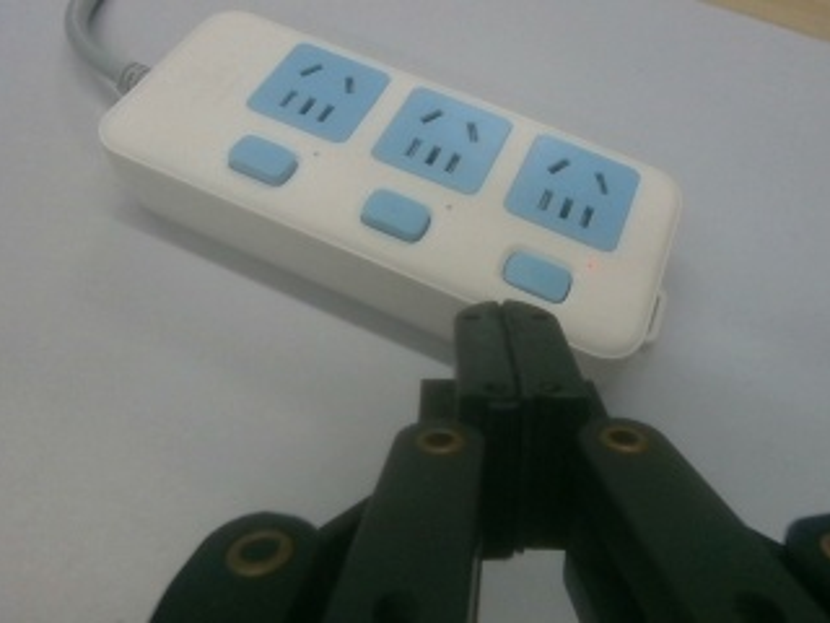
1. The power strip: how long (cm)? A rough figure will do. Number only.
16
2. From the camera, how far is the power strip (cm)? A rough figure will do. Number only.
16
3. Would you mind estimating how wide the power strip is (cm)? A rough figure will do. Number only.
7
